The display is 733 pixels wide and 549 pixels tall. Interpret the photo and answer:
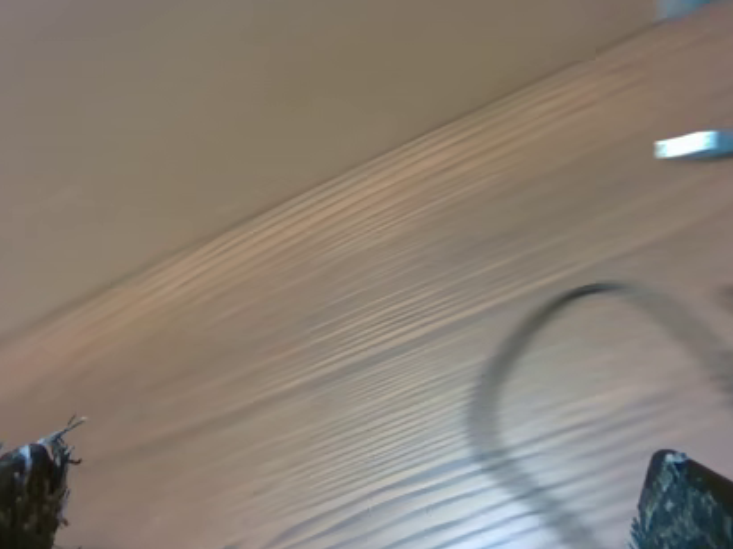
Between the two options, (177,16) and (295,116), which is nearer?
(177,16)

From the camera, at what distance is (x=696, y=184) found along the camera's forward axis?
38.1 cm

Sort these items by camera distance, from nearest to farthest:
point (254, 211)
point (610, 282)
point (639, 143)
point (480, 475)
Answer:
point (480, 475) < point (610, 282) < point (639, 143) < point (254, 211)

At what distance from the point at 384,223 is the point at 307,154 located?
0.085 m

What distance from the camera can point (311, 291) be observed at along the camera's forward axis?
449mm

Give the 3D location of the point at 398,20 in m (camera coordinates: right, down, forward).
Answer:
(0.022, -0.175, 0.394)

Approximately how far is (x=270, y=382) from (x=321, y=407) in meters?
0.048

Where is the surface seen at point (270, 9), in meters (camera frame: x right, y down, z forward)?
(-0.061, -0.170, 0.366)

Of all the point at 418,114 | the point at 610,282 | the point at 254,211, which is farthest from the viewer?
the point at 254,211

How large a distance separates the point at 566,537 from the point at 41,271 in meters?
0.450

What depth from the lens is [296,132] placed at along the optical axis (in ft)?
1.470

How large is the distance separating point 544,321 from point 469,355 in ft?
0.173

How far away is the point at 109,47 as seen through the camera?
35.8cm

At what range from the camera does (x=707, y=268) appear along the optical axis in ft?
1.159

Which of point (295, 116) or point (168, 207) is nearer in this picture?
point (295, 116)

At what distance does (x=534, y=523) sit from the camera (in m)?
0.322

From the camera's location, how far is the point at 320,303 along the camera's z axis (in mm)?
441

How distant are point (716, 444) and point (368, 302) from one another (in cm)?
23.0

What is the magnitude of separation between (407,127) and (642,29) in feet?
0.660

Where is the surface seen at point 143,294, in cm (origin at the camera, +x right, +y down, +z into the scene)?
(-19.8, 1.8, 51.2)

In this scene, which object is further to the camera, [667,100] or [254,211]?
[254,211]

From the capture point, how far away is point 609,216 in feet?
1.287

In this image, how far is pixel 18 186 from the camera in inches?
16.60
